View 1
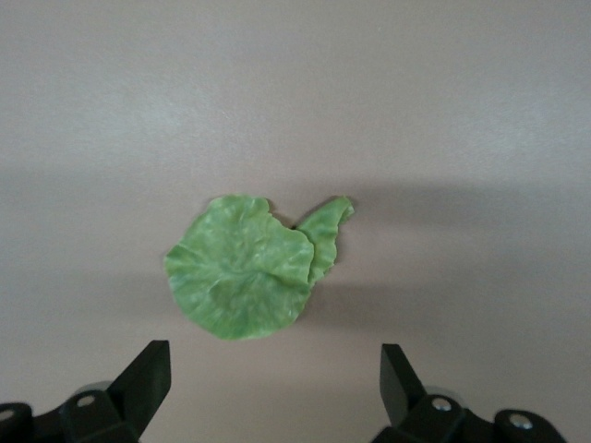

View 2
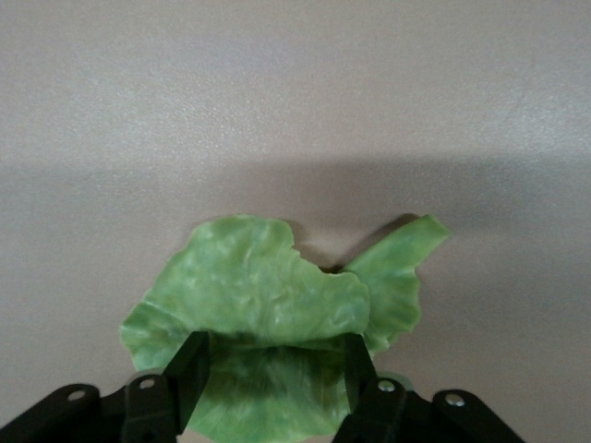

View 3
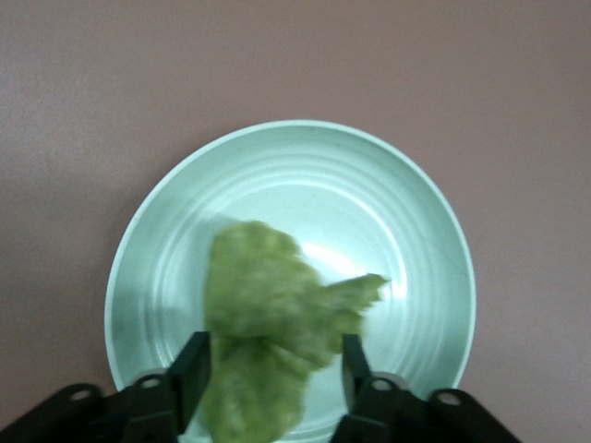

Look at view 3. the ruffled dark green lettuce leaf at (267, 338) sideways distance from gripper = 6 mm to the left.
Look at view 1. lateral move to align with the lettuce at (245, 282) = 30 mm to the left.
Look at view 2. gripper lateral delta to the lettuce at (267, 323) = 2 mm to the left.
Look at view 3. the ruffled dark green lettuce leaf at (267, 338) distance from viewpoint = 184 mm.
